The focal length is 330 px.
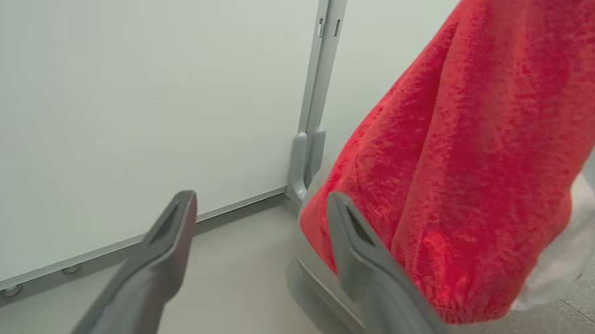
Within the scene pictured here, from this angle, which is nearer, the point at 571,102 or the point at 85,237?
the point at 571,102

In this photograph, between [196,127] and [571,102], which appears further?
[196,127]

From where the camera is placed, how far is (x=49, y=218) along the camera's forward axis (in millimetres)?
496

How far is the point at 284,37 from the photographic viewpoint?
0.68 meters

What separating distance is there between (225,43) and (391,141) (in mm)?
487

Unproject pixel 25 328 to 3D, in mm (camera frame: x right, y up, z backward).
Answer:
(-483, -291, -495)

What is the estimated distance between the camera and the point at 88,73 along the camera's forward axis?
0.45m

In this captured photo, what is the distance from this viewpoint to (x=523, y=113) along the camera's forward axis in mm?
158

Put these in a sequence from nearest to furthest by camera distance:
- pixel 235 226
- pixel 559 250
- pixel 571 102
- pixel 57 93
pixel 571 102
pixel 559 250
pixel 57 93
pixel 235 226

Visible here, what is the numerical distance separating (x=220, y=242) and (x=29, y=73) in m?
0.52

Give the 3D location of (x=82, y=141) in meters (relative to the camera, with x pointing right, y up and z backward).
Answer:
(-0.347, 0.044, -0.486)

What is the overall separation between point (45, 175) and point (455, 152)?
56.2 centimetres

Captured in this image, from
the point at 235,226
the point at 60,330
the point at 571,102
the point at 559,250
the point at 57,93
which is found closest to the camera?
the point at 571,102

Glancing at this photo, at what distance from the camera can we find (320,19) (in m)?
0.73

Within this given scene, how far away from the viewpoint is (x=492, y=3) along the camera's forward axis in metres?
0.15

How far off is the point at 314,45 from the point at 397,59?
0.34 metres

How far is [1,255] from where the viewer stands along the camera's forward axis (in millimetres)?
466

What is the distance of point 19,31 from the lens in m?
0.37

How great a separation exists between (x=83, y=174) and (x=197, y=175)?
22.7cm

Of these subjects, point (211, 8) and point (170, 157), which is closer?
point (211, 8)

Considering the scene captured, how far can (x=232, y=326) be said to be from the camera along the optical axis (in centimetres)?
59.2

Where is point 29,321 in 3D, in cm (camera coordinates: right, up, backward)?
(-48.7, -28.4, -50.8)

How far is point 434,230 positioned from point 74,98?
50.8 centimetres
